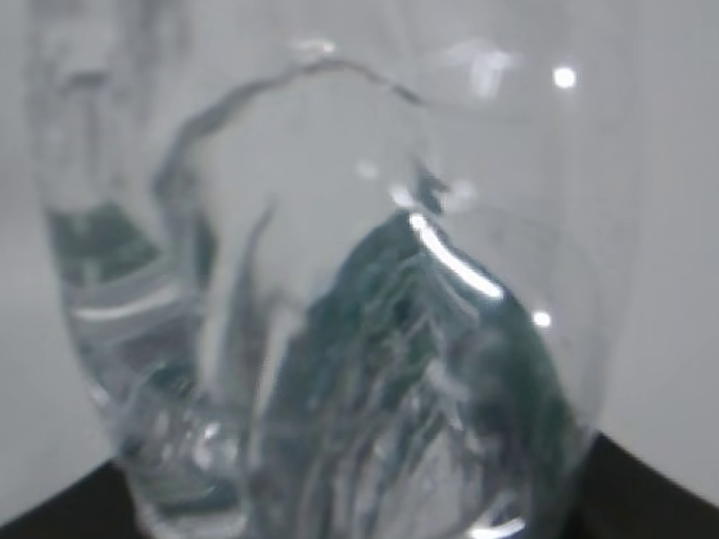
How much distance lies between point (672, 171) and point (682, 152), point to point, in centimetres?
About 1.2 centimetres, straight-line.
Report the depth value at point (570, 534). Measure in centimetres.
Looks like 6.6 centimetres.
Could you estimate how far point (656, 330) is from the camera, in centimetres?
Somewhere near 38.0 centimetres.
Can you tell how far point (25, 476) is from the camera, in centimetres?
Estimated at 20.8 centimetres.
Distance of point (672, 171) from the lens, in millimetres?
I'd say 361 millimetres.
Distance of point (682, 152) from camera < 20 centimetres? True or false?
false
